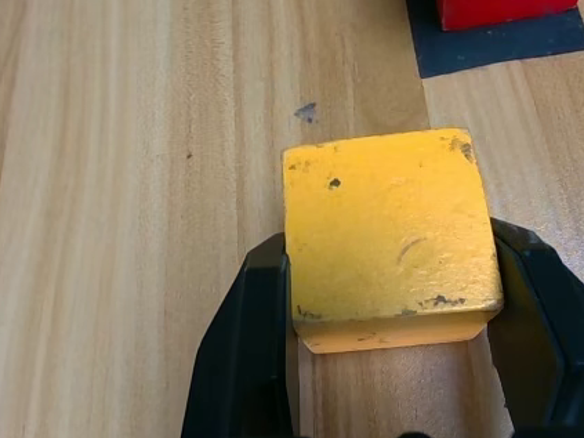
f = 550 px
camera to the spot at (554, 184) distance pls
About 14cm from the camera.

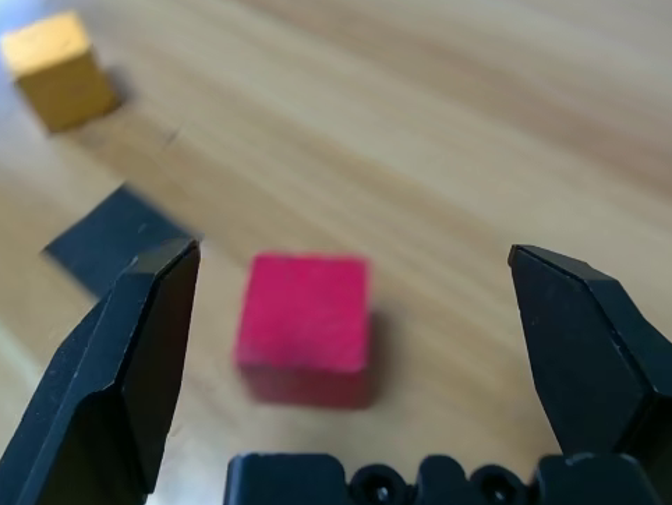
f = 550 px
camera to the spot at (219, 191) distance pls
About 26cm from the camera.

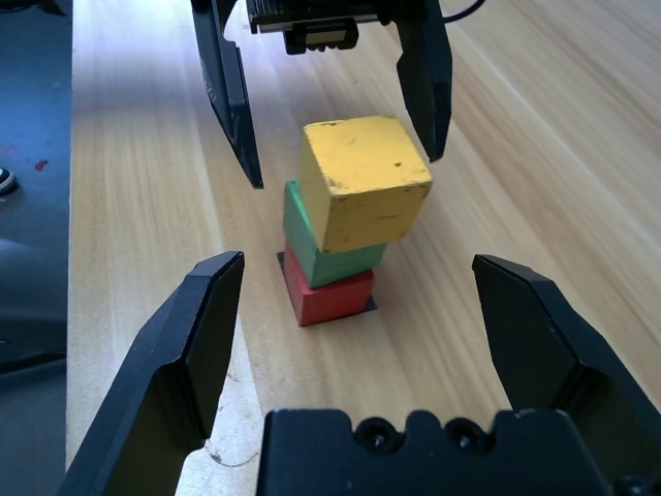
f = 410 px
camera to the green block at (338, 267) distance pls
About 20cm from the camera.

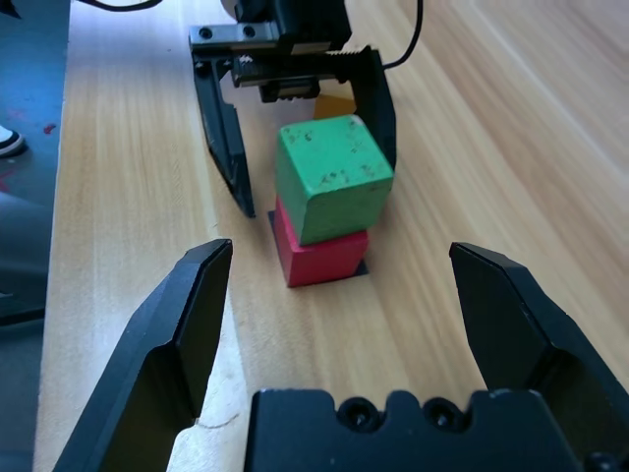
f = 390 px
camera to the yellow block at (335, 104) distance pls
About 26cm from the camera.

